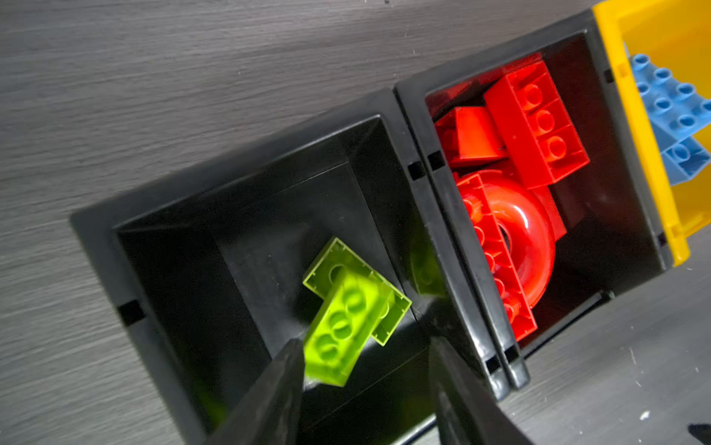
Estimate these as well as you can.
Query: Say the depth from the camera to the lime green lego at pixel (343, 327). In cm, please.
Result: Its depth is about 13.2cm.
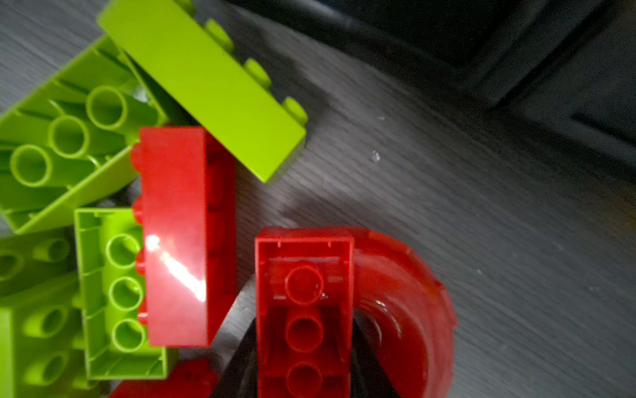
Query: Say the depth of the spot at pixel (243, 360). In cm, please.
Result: Its depth is about 7.0cm.
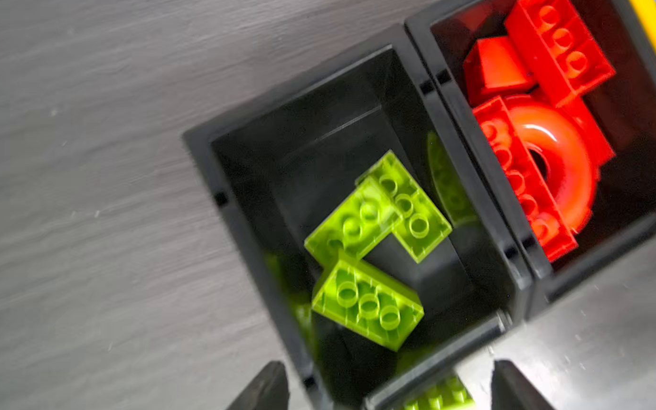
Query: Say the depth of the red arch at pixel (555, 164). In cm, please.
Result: Its depth is about 18.2cm.
